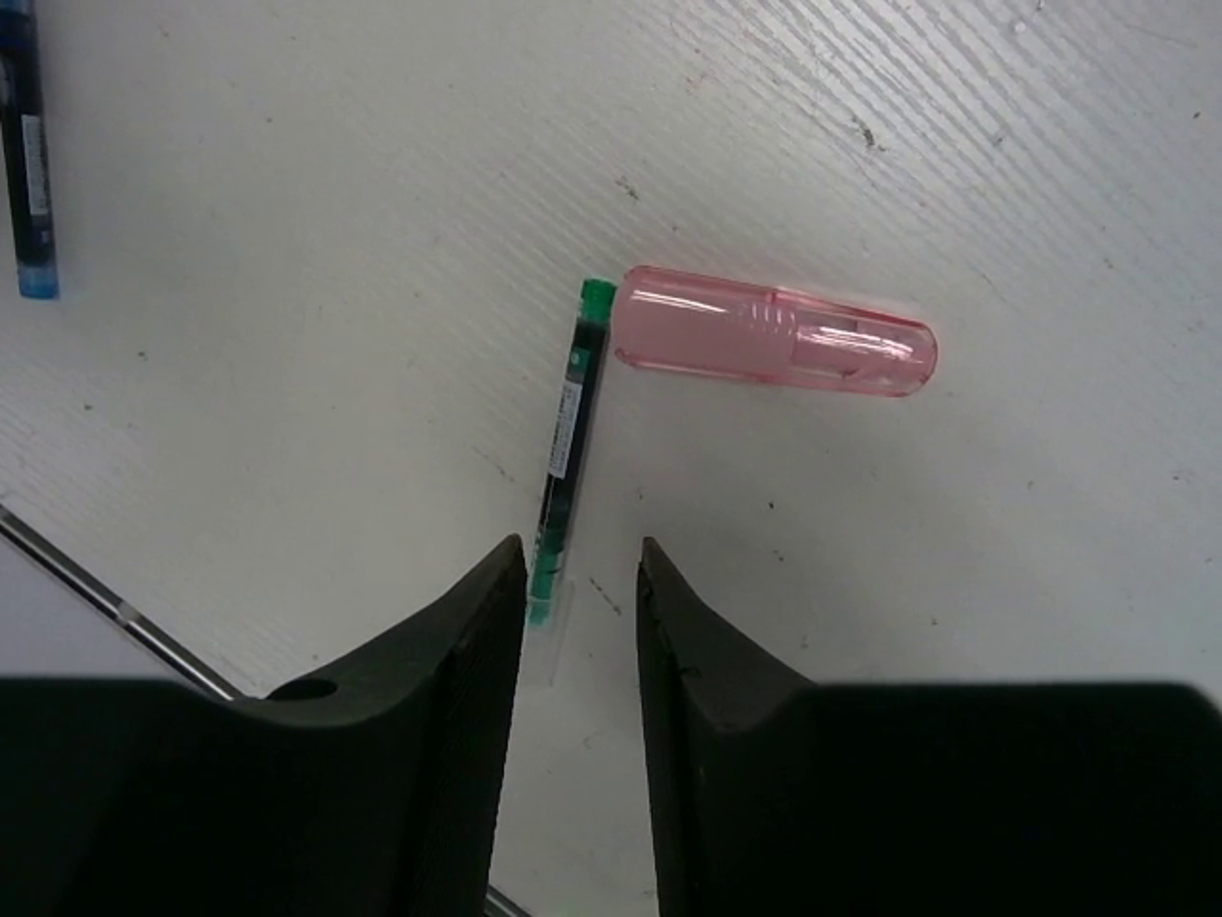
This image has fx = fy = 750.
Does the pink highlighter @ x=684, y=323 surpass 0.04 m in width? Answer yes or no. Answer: no
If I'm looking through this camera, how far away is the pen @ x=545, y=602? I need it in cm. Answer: 25 cm
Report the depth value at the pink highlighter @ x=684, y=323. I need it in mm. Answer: 199 mm
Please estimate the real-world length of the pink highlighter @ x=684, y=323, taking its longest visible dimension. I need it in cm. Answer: 9 cm
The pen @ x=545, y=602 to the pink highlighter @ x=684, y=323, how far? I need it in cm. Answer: 10 cm
